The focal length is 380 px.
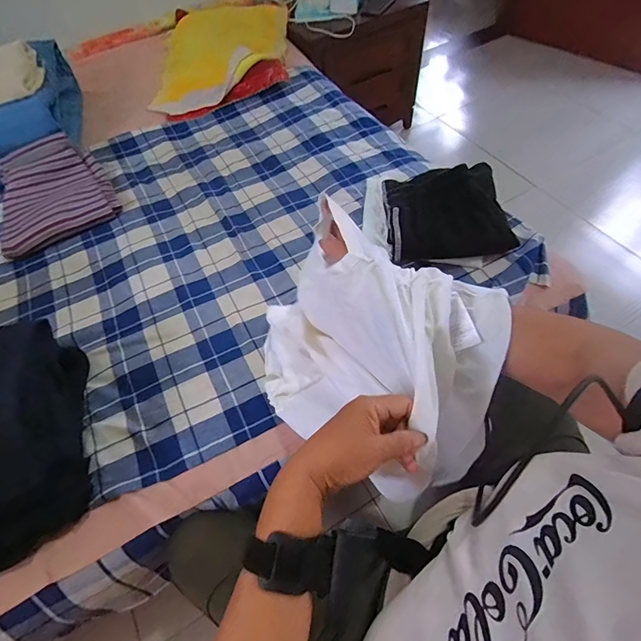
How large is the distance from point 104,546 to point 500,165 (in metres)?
1.617

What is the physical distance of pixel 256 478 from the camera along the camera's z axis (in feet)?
1.859

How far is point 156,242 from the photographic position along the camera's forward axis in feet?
2.672

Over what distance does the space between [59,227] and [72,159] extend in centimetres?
18.1

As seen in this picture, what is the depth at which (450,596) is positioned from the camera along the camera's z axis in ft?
0.890

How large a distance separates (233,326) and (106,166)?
602 mm

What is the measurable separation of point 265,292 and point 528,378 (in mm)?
468

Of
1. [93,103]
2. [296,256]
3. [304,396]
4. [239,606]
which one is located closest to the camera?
[239,606]

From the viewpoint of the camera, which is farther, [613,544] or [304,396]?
[304,396]

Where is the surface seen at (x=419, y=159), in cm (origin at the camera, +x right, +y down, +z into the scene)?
(23.3, -37.9, 88.9)

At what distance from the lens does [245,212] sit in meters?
0.842

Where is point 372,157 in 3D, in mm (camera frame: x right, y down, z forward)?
(123, -383, 887)

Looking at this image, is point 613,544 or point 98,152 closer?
point 613,544

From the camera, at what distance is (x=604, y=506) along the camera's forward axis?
0.835 ft

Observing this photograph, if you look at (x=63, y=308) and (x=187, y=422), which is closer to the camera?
(x=187, y=422)

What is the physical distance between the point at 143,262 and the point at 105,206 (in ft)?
0.583

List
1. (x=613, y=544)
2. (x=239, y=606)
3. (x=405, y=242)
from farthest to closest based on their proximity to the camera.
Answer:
(x=405, y=242) → (x=239, y=606) → (x=613, y=544)

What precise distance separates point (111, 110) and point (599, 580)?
1423 millimetres

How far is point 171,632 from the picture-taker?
80.6 cm

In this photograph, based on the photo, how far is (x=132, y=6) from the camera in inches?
48.58

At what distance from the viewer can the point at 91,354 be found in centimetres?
66.6

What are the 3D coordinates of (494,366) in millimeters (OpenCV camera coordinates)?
(182, 49, 398)

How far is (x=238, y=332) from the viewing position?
0.670 m
